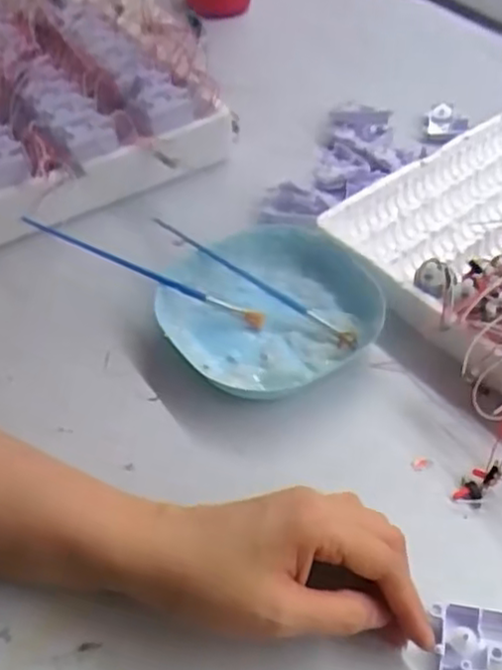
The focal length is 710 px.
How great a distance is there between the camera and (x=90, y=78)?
58.4 centimetres

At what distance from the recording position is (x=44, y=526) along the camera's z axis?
33.1 cm

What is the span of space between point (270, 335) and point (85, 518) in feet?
0.60

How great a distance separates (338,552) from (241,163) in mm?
422

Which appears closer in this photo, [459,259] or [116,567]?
[116,567]

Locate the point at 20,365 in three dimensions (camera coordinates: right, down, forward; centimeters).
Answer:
(-14.5, 2.0, 45.5)

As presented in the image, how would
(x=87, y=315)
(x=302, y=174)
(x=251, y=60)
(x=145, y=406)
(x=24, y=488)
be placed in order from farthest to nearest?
(x=251, y=60) → (x=302, y=174) → (x=87, y=315) → (x=145, y=406) → (x=24, y=488)

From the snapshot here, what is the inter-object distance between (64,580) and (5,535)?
3.5 centimetres

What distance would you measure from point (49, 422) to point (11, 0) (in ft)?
1.42

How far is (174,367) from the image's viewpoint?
17.26 inches

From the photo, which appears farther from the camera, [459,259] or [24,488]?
[459,259]

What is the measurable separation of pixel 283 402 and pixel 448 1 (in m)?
0.62

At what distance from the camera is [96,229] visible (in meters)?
0.54

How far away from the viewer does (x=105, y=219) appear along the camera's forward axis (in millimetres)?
543

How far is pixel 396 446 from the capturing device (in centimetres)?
40.6

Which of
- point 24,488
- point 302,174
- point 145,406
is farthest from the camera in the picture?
point 302,174

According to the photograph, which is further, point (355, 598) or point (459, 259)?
point (459, 259)

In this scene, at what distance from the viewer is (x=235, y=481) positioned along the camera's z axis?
0.41 metres

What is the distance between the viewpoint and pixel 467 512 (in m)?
0.38

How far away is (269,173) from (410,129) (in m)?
0.13

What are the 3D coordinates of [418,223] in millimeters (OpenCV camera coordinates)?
(123, -81, 522)

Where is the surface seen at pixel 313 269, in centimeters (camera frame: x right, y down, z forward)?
(4.4, -4.5, 50.0)

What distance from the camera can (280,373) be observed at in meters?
0.44
